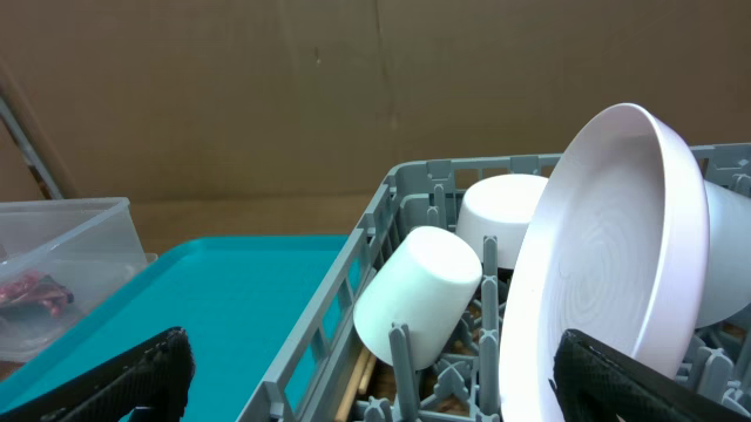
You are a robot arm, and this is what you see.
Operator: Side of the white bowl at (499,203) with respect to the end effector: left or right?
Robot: Right, that's it.
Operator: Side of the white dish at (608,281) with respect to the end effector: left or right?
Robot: Right, that's it.
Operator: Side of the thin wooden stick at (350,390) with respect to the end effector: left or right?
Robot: Left, that's it.
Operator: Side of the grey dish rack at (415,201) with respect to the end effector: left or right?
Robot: Right, that's it.
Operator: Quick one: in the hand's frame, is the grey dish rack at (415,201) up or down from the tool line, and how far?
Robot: The gripper's vertical error to the grey dish rack at (415,201), expressed in its own frame, is 11.5 centimeters down.
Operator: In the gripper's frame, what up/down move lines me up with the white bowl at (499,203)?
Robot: The TCP, moving up or down in the gripper's frame to center on the white bowl at (499,203), needs to go 6.7 centimeters down.
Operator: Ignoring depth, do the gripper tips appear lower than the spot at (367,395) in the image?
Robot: No.
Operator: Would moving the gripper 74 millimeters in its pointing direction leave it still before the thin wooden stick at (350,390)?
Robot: yes
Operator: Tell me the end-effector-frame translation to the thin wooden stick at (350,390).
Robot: Go 1.6 centimeters left, 15.7 centimeters down and 11.9 centimeters forward.
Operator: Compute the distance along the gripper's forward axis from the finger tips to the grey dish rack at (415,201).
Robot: Estimated 36.2 centimeters.
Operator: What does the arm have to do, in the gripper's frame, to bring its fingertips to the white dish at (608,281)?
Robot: Using the gripper's own axes, the move from the fingertips to the white dish at (608,281) is 12.8 centimeters right, 5.0 centimeters down and 10.0 centimeters forward.
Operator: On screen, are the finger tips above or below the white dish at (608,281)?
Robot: The finger tips appear below the white dish at (608,281) in the picture.
